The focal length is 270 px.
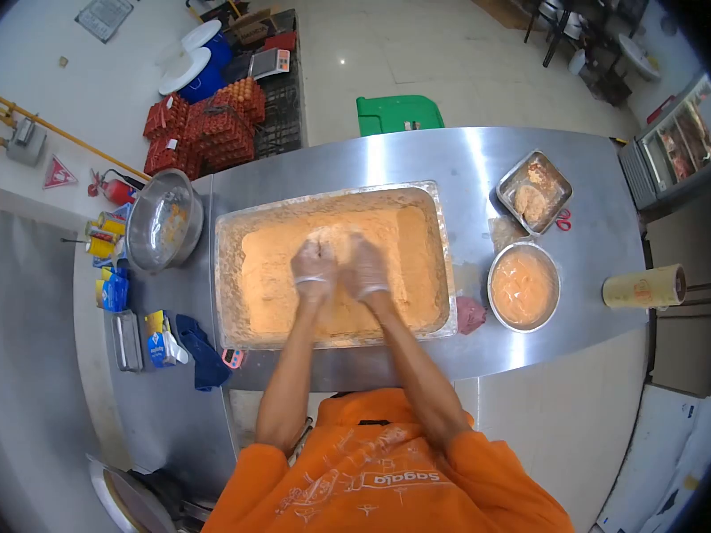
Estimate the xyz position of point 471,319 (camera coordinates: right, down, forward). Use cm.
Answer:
(28.5, 12.6, 61.9)

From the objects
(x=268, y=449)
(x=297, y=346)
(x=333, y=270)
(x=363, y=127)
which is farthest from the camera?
(x=363, y=127)

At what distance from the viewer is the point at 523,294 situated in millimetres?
585

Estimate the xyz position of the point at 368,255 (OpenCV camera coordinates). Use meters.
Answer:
(0.024, -0.020, 0.492)

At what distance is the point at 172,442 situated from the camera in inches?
26.20

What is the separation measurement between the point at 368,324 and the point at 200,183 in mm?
731

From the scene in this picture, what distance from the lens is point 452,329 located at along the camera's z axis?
520mm

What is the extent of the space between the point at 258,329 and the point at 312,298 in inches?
13.27

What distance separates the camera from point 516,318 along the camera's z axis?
0.577 metres

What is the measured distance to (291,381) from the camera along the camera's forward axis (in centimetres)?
39.9

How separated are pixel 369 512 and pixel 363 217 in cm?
61.6

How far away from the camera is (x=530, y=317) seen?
0.573m

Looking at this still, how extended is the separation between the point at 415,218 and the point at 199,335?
2.398 feet

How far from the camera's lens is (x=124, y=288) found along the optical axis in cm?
77.0

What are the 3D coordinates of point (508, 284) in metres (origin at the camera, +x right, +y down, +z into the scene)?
(0.375, 0.042, 0.591)

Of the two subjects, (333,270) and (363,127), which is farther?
(363,127)

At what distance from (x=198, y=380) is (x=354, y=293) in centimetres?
62.4

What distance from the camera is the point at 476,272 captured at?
26.19 inches

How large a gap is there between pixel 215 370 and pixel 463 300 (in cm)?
73.5

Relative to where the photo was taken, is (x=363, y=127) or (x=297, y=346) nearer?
(x=297, y=346)

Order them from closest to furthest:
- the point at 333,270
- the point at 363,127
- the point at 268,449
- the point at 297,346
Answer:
the point at 268,449 < the point at 297,346 < the point at 333,270 < the point at 363,127

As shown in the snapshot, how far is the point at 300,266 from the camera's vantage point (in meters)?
0.477
